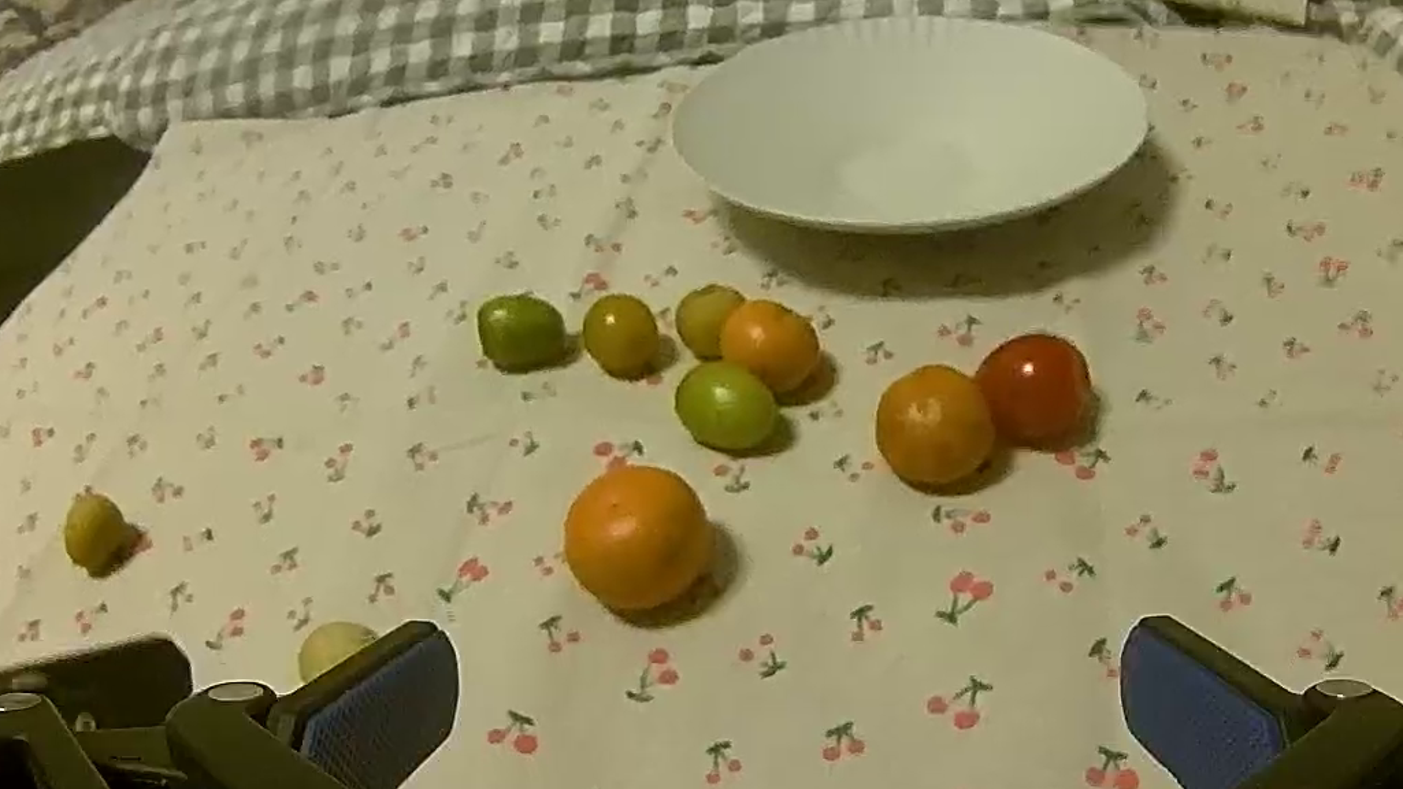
What's the minimum gripper opening that fits around the red tomato at (1036,384)?
A) 0.6 inches
B) 2.0 inches
C) 1.3 inches
D) 0.9 inches
C
Set the gripper width for the large orange at (634,533): how wide is it?
A) 1.6 inches
B) 2.7 inches
A
If I'm looking through this camera, how far away is the large orange at (634,533)?
A) 10.9 inches
B) 39.9 inches
C) 76.5 inches
D) 20.8 inches
A
The green fruit at (724,403) width?
A) 1.3 inches
B) 2.0 inches
A
Depth to the shallow white plate at (893,125), please.
A) 31.6 inches
B) 12.1 inches
C) 19.6 inches
D) 51.1 inches
C
How far is the green fruit at (724,403) from me, looking through this camera?
A) 6.7 inches
B) 1.7 inches
C) 3.4 inches
D) 13.1 inches
D
